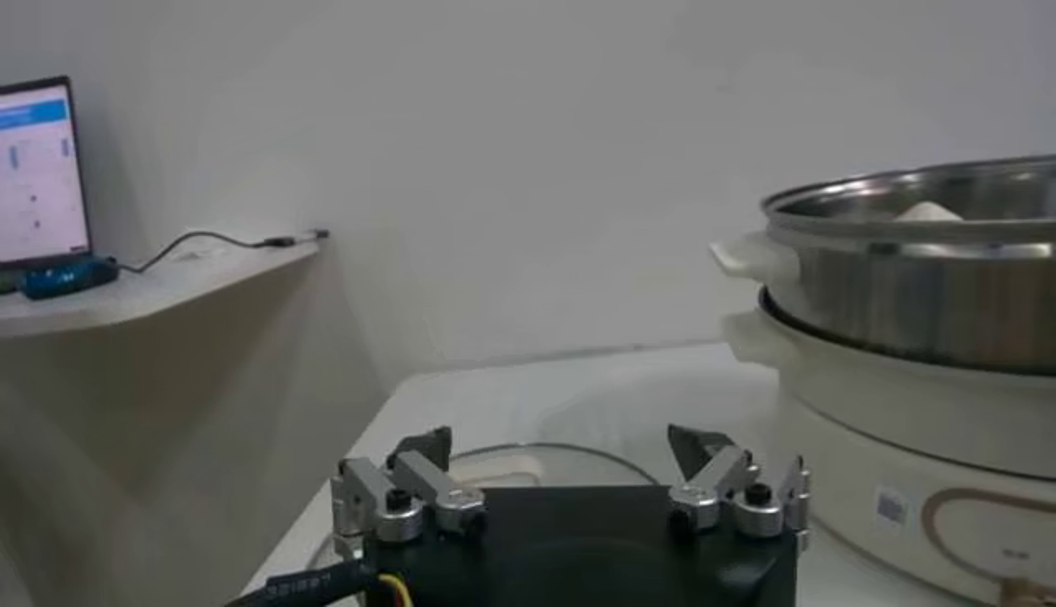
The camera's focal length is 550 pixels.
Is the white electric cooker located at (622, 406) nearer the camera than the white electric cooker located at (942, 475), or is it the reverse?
white electric cooker located at (942, 475)

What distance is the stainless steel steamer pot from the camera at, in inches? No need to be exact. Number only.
10

